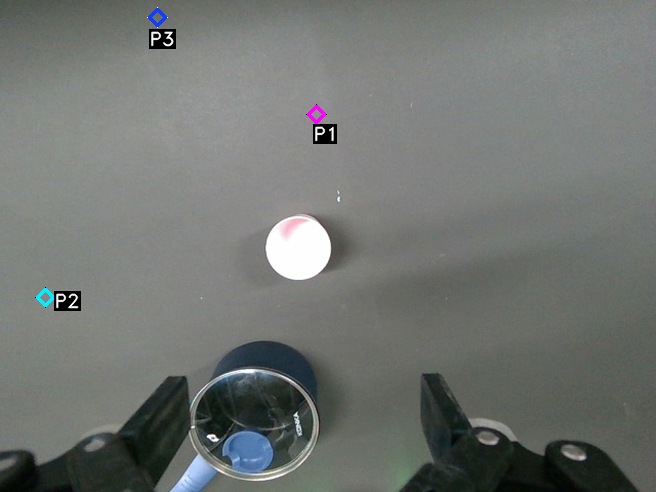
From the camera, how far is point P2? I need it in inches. 21.8
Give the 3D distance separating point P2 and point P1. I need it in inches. 17.9
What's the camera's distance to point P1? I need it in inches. 19.8
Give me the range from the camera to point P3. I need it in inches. 18.5
